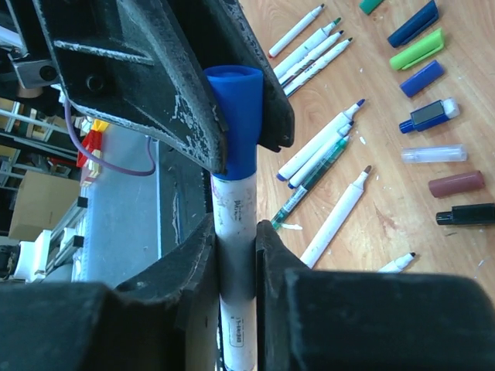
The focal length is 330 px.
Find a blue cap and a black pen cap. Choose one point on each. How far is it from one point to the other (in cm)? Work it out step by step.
Blue cap: pixel (236, 80), depth ~ 8.3 cm
Black pen cap: pixel (480, 214), depth ~ 19.9 cm
Gap in the image plane ~ 14.9 cm
Depth gap = 19.9 - 8.3 = 11.6 cm
Distance = sqrt(gap in the image plane**2 + depth gap**2) = sqrt(14.9**2 + 11.6**2) = 18.9 cm
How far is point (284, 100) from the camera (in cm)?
9.3
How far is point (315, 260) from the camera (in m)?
0.290
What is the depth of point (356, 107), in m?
0.294
